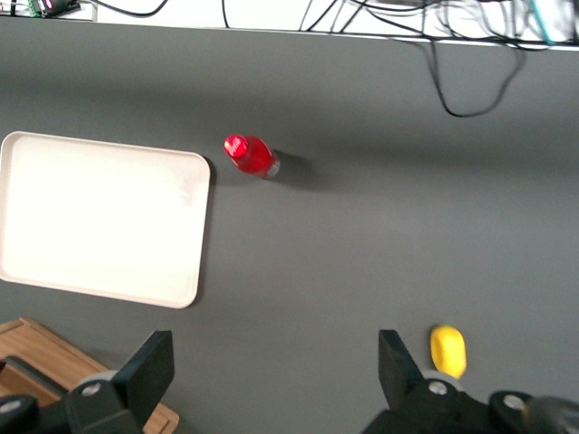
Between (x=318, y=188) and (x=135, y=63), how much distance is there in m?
0.374

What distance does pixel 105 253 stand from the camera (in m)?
0.599

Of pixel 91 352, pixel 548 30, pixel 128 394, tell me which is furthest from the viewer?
pixel 91 352

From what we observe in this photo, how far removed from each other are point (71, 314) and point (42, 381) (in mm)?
134

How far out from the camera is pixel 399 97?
55.7 centimetres

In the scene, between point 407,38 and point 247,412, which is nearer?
point 407,38

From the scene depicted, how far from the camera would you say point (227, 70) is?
57.3 cm

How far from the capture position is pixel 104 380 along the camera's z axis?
104 millimetres

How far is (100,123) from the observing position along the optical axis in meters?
0.590

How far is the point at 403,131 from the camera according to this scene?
559 mm

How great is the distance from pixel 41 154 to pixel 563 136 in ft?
2.836

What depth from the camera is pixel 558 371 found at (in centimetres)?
55.7

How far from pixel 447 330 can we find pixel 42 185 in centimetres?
71.9

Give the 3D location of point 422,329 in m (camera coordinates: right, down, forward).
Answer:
(0.211, 0.184, 0.569)

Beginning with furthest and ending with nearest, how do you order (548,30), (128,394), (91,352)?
(91,352), (548,30), (128,394)

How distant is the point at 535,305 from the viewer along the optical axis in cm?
55.6

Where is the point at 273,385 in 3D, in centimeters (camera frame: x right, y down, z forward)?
(-3.4, 28.5, 58.8)

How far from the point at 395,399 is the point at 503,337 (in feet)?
1.849

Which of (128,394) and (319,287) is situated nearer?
(128,394)

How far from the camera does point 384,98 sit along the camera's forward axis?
558mm

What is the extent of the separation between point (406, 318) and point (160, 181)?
18.48 inches

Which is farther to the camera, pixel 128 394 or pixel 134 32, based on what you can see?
pixel 134 32

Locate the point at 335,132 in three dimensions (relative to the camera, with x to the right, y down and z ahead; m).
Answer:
(0.067, -0.138, 0.566)
